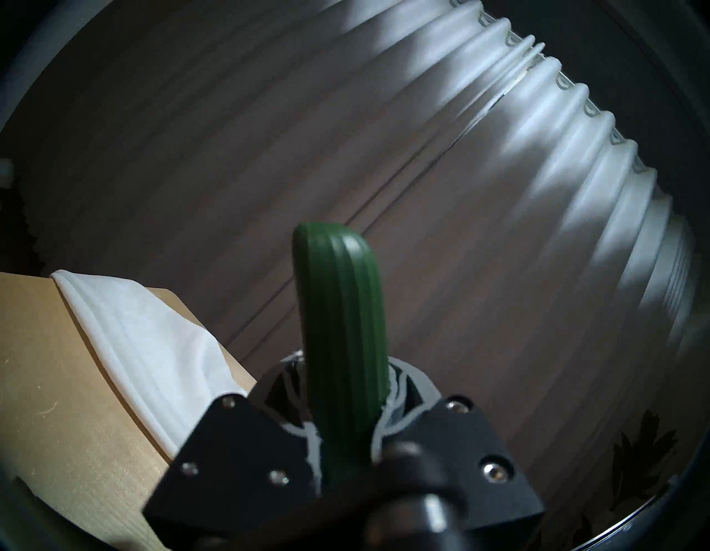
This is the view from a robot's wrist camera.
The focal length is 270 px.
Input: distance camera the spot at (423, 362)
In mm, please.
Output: Measured from the camera, the spot at (423, 362) is 1049 mm away.
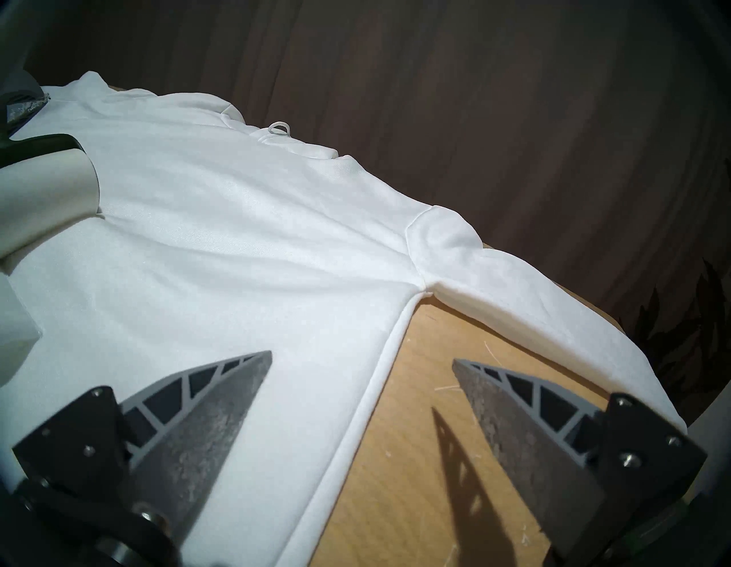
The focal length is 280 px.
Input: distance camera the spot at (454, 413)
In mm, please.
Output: Measured from the camera, the spot at (454, 413) is 137 mm away.
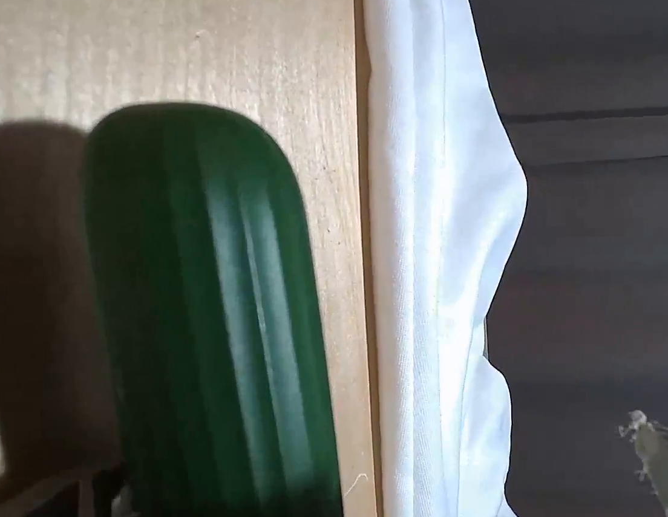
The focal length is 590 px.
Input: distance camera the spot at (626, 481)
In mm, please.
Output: Measured from the camera, the spot at (626, 481) is 997 mm away.
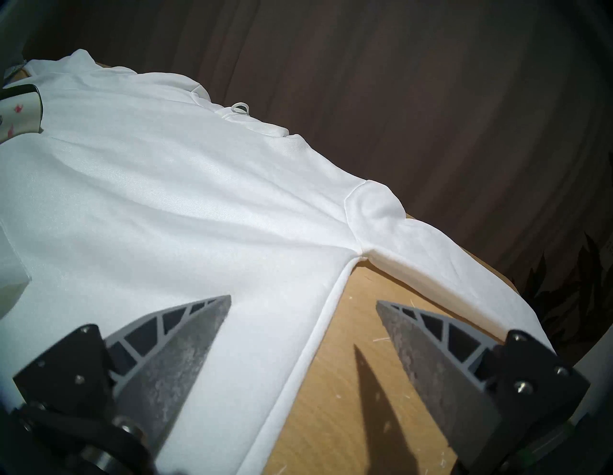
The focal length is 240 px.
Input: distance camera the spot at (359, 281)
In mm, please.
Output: Measured from the camera, the spot at (359, 281) is 190 mm away.
